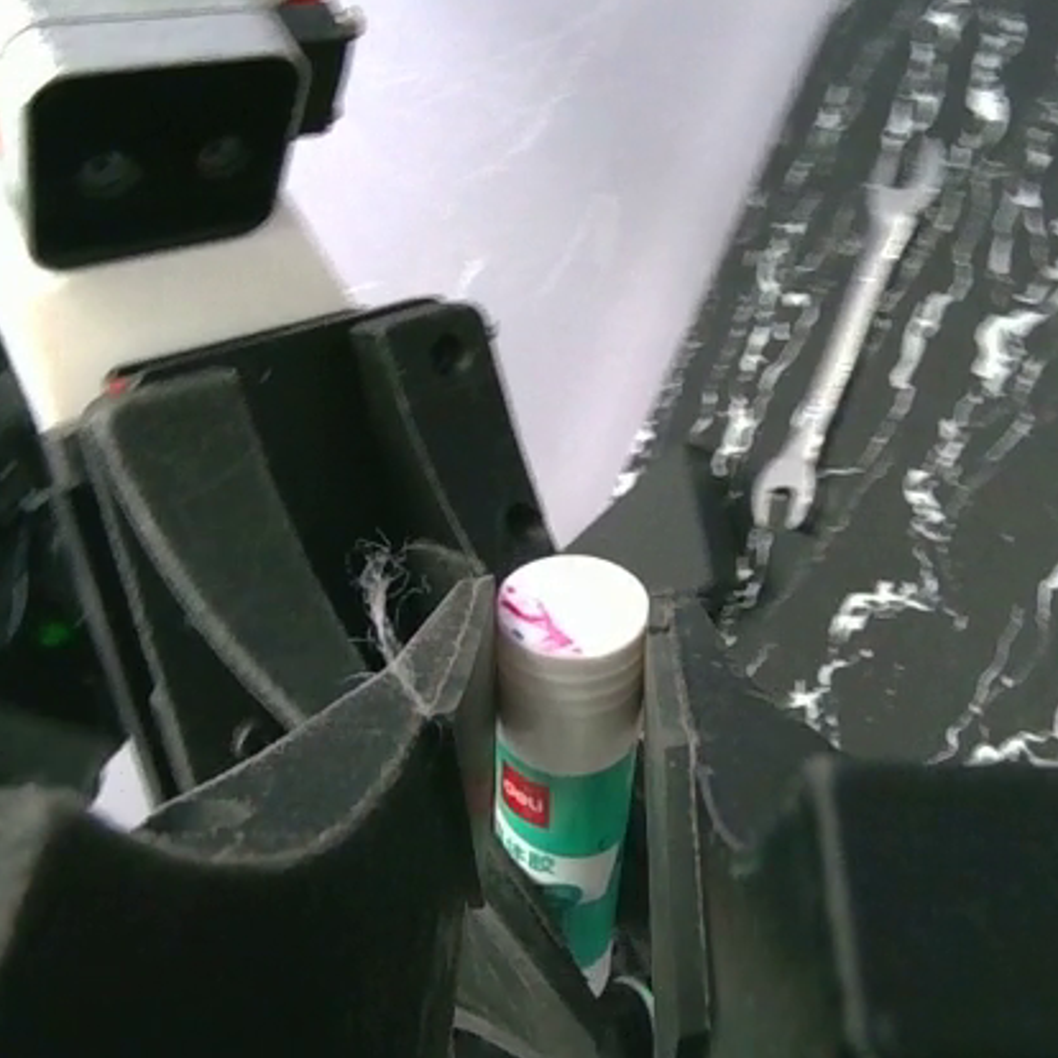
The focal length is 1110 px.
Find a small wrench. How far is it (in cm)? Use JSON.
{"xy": [898, 203], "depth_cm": 60.8}
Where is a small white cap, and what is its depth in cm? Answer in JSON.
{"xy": [573, 604], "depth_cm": 13.7}
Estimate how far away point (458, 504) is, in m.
0.187
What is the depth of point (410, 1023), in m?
0.083
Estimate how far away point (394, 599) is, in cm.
19.7
